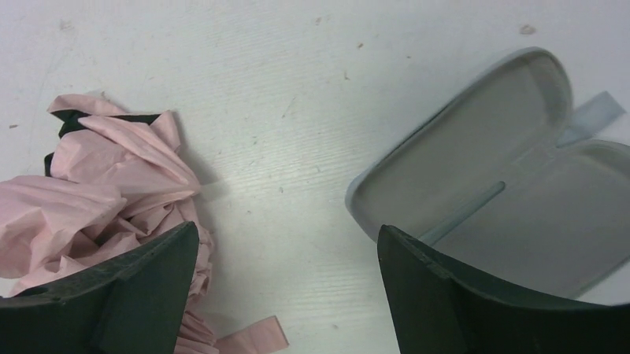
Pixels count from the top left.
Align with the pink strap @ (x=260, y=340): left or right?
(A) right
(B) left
(B)

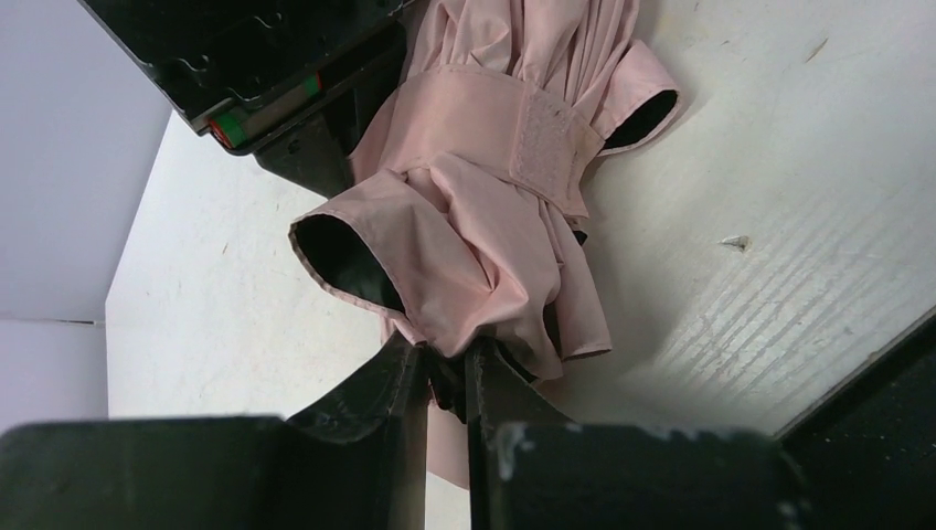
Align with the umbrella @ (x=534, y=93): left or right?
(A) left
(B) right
(B)

